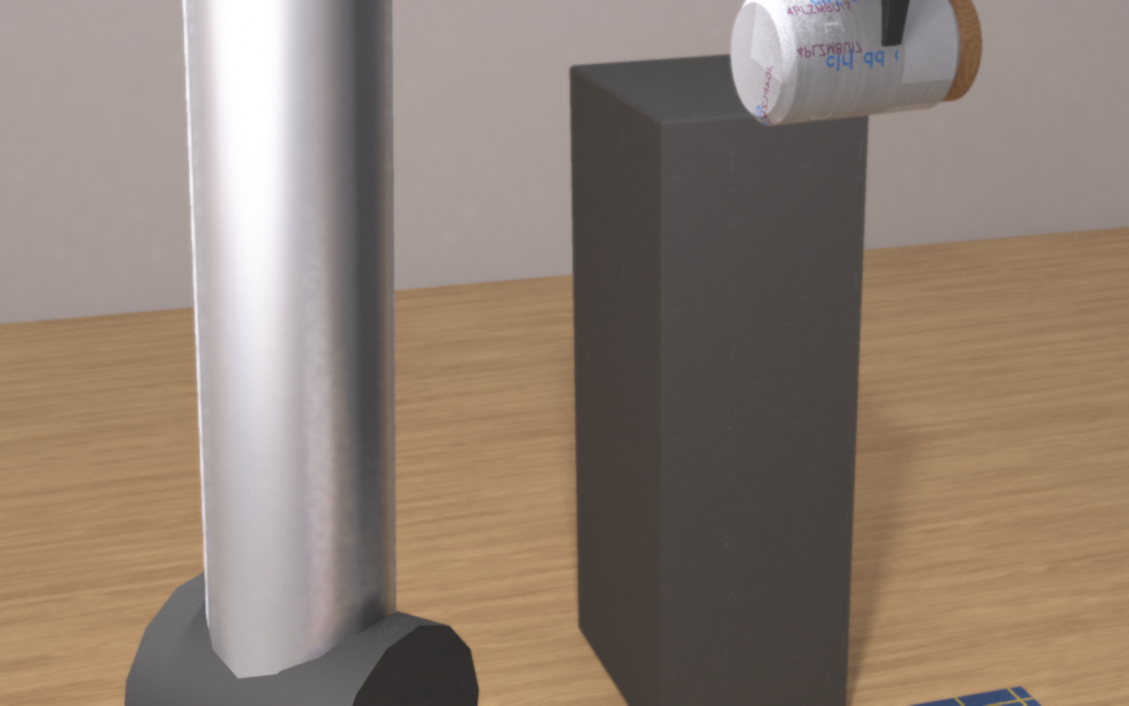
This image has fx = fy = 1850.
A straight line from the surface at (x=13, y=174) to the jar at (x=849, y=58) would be 3.0 m long.
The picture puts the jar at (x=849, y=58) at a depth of 1.0 m.
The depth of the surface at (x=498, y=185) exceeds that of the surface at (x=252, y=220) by 3.3 m.
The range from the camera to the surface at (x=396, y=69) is 3.8 m.
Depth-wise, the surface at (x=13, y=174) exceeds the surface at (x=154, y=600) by 1.1 m.
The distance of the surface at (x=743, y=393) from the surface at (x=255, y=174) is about 1.5 m.
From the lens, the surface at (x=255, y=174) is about 0.6 m away.
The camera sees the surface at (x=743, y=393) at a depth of 2.1 m.
